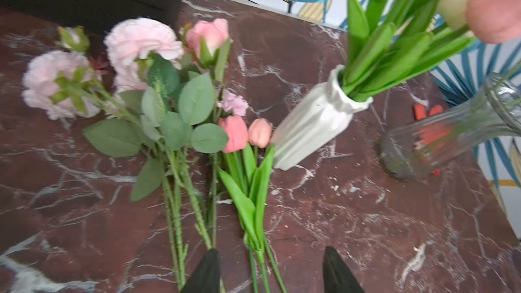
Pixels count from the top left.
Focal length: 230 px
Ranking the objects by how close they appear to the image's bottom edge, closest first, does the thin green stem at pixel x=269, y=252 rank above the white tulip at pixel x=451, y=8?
yes
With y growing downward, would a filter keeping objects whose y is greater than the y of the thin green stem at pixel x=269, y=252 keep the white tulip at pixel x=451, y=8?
no
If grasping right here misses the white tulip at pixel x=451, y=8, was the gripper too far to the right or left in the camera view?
left
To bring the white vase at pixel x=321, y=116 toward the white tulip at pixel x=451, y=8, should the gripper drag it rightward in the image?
yes
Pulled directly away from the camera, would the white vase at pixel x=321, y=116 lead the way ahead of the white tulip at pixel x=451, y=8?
yes
